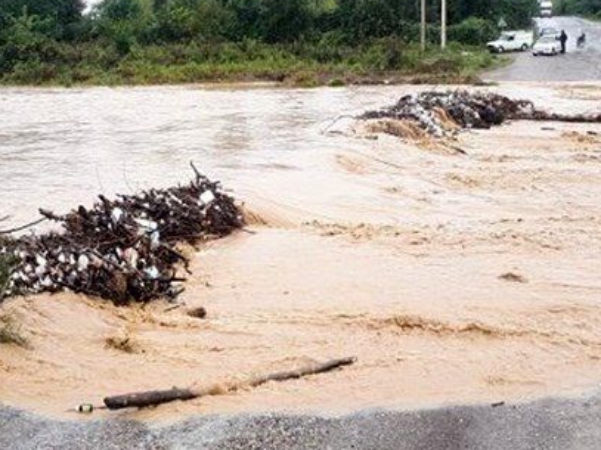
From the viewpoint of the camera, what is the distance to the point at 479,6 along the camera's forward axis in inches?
2350

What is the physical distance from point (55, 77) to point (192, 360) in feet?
166

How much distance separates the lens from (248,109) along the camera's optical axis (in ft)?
105

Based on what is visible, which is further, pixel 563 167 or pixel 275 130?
pixel 275 130

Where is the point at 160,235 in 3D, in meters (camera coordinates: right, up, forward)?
(-1.63, -0.12, 10.81)

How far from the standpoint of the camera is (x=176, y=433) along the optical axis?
578cm

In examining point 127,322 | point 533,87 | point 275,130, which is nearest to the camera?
point 127,322

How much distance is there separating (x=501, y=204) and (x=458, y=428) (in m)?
9.16

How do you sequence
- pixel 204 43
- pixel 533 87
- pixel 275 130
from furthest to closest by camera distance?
pixel 204 43 > pixel 533 87 > pixel 275 130

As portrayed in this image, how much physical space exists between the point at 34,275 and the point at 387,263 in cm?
400

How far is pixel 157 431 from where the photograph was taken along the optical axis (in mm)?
5831

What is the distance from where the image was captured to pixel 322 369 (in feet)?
22.6

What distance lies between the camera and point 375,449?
17.9ft

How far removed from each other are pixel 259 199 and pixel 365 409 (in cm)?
792

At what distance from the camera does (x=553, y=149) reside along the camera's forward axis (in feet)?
67.2

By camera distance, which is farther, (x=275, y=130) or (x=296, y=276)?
(x=275, y=130)

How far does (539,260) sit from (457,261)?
3.07 ft

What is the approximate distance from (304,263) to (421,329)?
9.18 feet

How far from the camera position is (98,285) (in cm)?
892

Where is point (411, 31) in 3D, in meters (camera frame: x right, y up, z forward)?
(6.61, 11.55, 55.45)

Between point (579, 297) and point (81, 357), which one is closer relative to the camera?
point (81, 357)

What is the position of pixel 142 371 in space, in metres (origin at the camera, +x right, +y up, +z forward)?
(-1.21, -1.12, 7.16)

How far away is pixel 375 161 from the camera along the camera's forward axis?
1823 cm
